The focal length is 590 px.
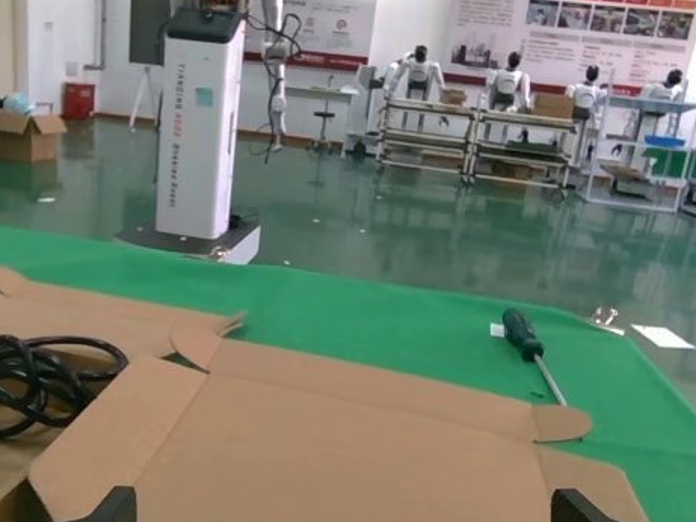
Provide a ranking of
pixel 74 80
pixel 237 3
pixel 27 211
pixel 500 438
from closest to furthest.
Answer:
pixel 500 438
pixel 237 3
pixel 27 211
pixel 74 80

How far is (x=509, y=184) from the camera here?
652.6 cm

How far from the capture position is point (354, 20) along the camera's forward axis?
666.7cm

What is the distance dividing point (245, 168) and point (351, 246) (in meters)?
2.17

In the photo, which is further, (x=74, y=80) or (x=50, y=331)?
(x=74, y=80)

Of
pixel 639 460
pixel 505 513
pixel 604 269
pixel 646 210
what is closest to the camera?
pixel 505 513

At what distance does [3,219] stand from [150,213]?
893 millimetres

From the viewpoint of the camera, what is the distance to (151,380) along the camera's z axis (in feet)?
1.25

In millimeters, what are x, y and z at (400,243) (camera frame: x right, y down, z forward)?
(346, -117, 4004)

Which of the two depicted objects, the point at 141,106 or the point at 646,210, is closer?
the point at 646,210

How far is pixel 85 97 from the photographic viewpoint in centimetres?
672.5

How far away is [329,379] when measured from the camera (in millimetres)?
438

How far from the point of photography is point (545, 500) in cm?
35.3

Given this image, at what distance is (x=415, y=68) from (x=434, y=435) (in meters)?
6.57

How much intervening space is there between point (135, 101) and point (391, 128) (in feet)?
10.13

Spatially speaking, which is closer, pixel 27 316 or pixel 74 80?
pixel 27 316

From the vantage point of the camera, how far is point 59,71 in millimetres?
6650

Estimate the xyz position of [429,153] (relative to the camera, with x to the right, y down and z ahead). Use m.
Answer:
(0.893, -1.199, 6.656)

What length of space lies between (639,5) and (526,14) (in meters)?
1.15

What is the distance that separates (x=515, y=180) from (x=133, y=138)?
417.2cm

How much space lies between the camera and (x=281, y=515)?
30.8 centimetres

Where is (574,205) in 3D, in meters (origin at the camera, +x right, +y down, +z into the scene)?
(2.182, -0.535, 5.908)

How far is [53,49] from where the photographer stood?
6.54 meters
